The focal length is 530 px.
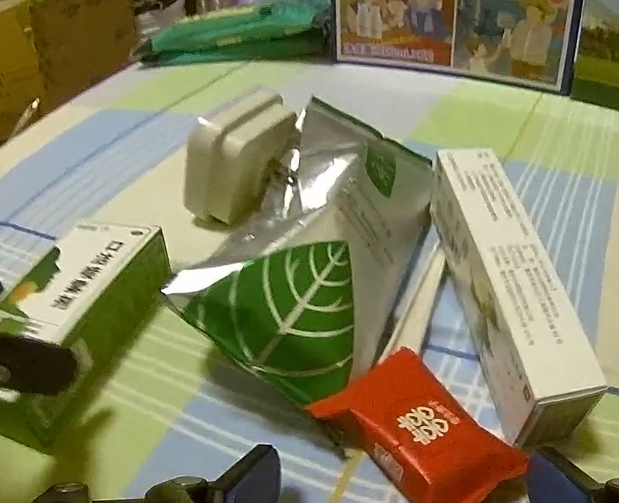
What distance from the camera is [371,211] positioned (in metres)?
0.223

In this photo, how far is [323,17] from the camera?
1.613ft

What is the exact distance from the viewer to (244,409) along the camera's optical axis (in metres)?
0.195

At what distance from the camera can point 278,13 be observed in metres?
0.497

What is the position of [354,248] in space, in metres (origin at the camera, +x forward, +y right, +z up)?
(0.207, 0.017, 0.001)

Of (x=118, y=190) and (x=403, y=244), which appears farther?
(x=118, y=190)

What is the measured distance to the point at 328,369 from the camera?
0.187 meters

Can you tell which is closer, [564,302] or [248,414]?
[564,302]

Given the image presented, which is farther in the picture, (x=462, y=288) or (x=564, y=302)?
(x=462, y=288)

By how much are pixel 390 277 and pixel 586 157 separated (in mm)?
201

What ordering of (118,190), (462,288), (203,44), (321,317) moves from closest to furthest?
(321,317)
(462,288)
(118,190)
(203,44)

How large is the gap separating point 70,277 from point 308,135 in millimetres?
135

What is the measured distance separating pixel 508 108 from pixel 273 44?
0.247m

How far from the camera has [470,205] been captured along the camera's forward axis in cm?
20.2

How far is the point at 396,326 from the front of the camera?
0.705 feet

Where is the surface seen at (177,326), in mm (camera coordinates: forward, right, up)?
(235, -60, -32)

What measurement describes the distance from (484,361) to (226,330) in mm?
96

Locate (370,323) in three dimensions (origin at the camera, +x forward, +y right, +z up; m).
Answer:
(0.206, 0.023, -0.028)

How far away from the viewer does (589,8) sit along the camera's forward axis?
0.365m

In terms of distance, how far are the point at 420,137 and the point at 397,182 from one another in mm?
124

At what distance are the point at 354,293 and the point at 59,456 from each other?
13.2 centimetres

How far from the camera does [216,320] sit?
184 mm

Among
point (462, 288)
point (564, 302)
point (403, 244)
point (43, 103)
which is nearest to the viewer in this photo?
point (564, 302)
